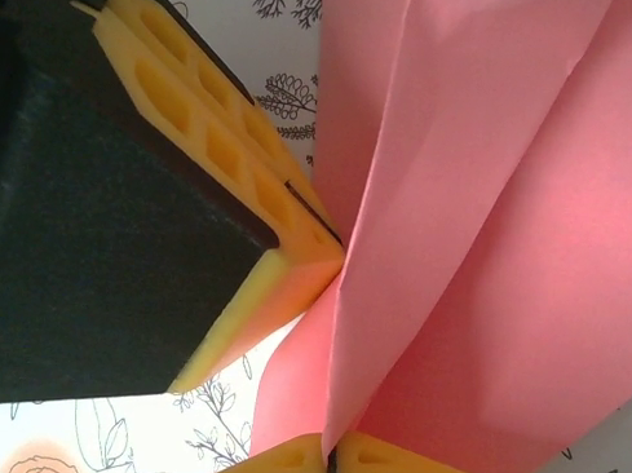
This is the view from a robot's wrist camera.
Q1. From the end effector's own viewpoint, up or down to point at the pink paper at (x=595, y=277)?
A1. up

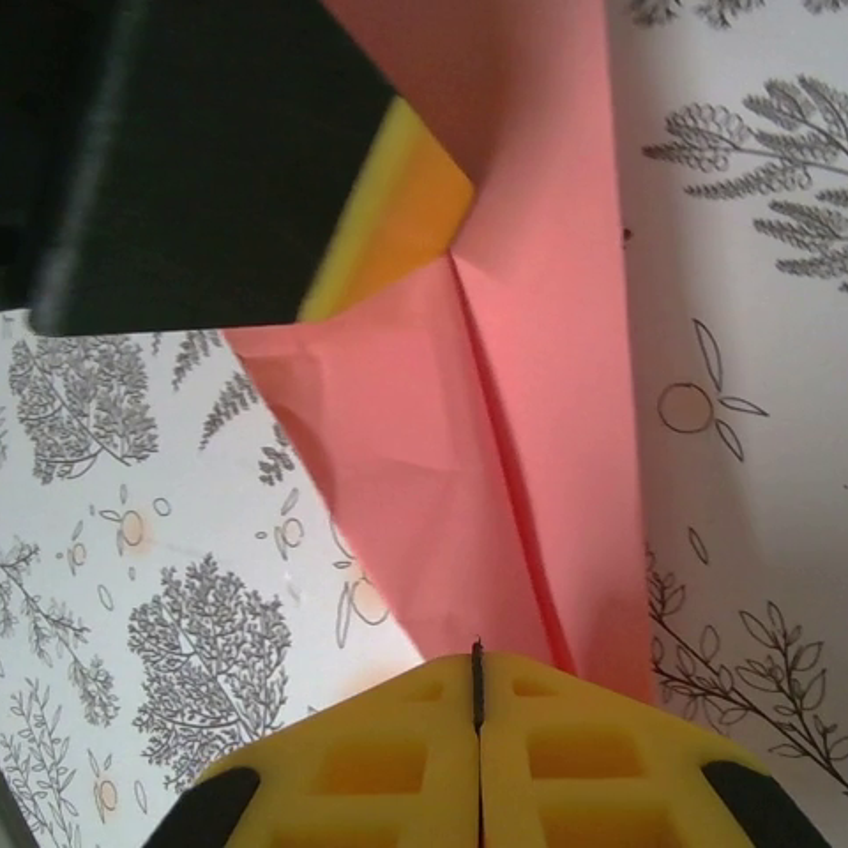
Q2. From the end effector's own viewpoint, up or down to point at the pink paper at (x=458, y=410)?
A2. up

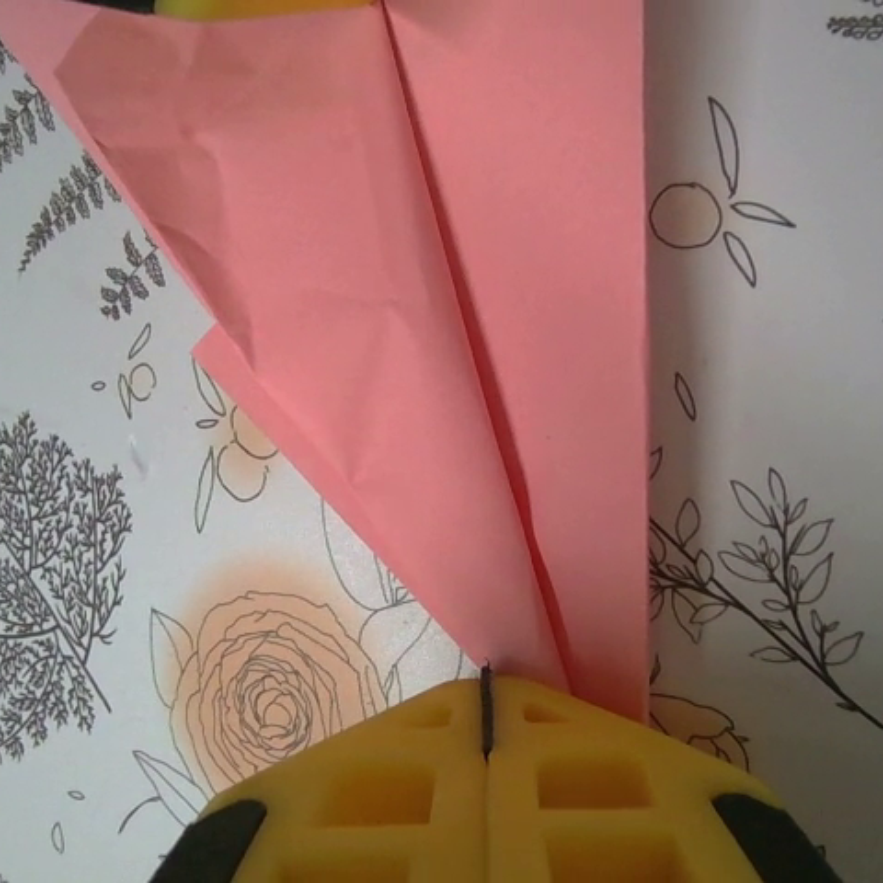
Q3. From the end effector's own viewpoint, up or down to point at the paper at (x=429, y=332)?
A3. up

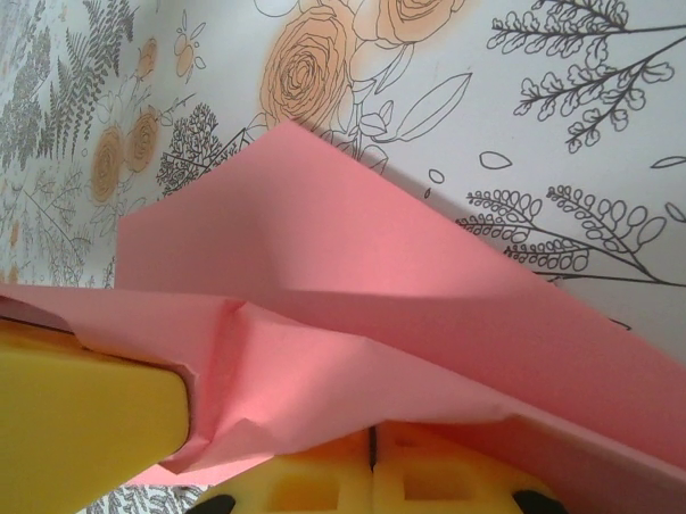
Q4. From the end effector's own viewpoint, up or down to point at the pink paper at (x=380, y=315)?
A4. up

